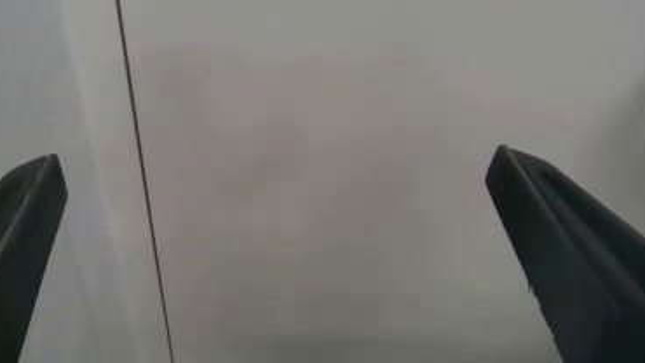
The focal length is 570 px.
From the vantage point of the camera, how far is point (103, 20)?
0.318m

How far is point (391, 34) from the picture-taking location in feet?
1.138

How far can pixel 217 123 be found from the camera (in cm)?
37.3

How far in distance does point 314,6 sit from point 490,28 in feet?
0.346

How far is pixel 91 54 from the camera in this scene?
1.081ft

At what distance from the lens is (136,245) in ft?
1.432

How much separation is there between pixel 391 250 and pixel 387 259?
10 mm

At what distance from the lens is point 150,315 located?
493mm

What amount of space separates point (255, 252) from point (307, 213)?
2.30 inches

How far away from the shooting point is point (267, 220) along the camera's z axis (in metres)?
0.437

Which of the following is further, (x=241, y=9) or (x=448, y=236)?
(x=448, y=236)

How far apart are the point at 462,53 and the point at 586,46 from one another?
74mm

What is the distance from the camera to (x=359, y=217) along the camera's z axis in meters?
0.443

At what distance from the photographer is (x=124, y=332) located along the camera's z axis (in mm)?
485

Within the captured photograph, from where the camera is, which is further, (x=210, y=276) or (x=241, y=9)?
(x=210, y=276)

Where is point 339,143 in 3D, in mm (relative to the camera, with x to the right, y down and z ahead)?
(10, -26, 396)

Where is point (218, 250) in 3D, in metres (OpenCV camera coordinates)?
(-0.084, 0.056, 0.452)

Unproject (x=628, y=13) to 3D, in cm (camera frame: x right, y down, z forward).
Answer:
(17.4, -9.7, 35.6)

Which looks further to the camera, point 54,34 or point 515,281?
point 515,281

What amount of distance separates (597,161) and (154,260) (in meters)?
0.340

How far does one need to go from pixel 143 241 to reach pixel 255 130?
0.451 ft
